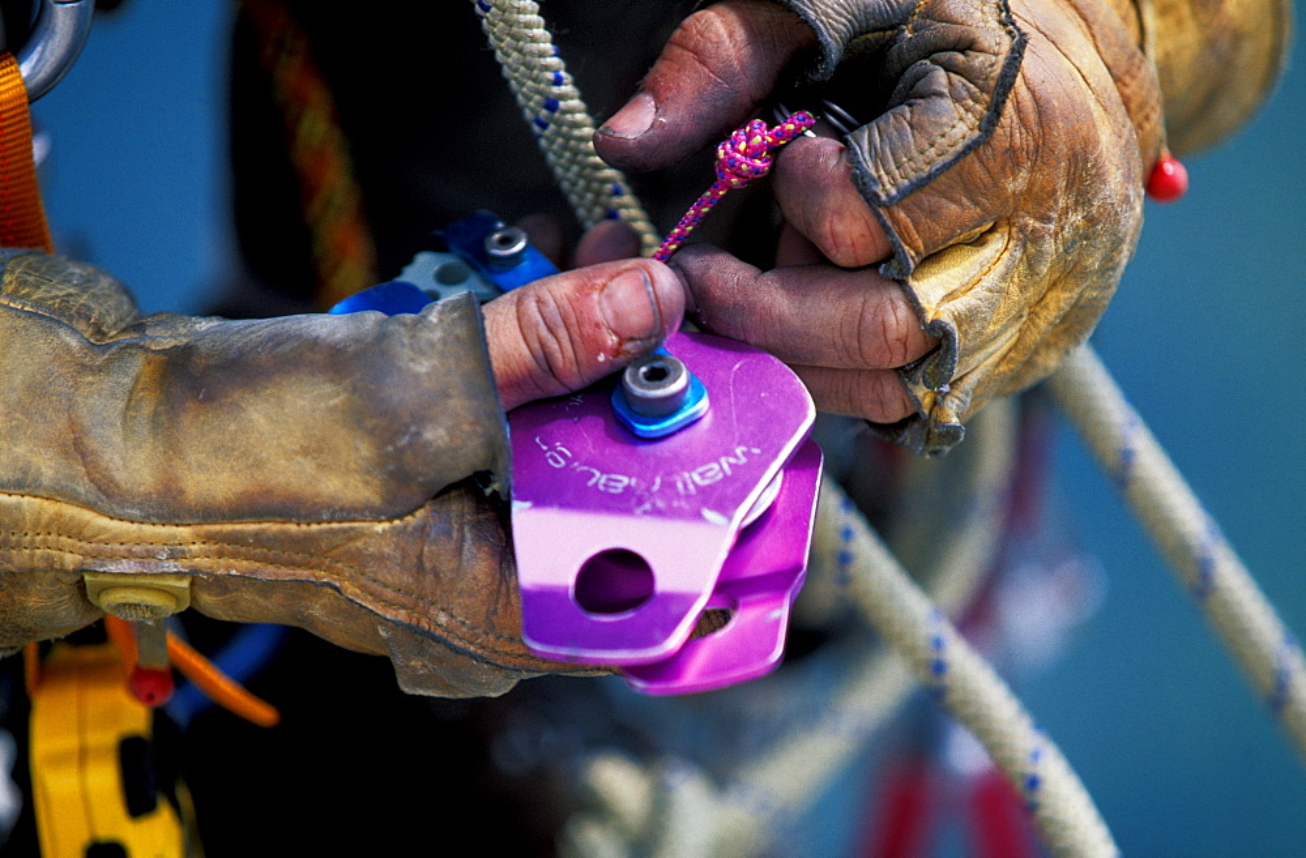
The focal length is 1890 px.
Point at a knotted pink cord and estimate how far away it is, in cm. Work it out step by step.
Pixel: (737, 170)
Opposite edges: (653, 257), (801, 110)
Span in the image = √((801 − 653)² + (257 − 110)²) = 209 px
Actual span ≈ 4.6 cm
Distance from the camera = focal length × actual span / span in the image = 1890 × 4.6 / 209 = 41.6 cm
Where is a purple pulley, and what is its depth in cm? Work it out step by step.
Pixel: (666, 524)
Opposite edges: (572, 660), (779, 362)
Span in the image = √((779 − 572)² + (660 − 362)²) = 363 px
Actual span ≈ 7.4 cm
Distance from the camera = focal length × actual span / span in the image = 1890 × 7.4 / 363 = 38.5 cm
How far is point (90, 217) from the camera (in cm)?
58.1
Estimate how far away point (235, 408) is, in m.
0.392
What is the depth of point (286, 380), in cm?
39.1
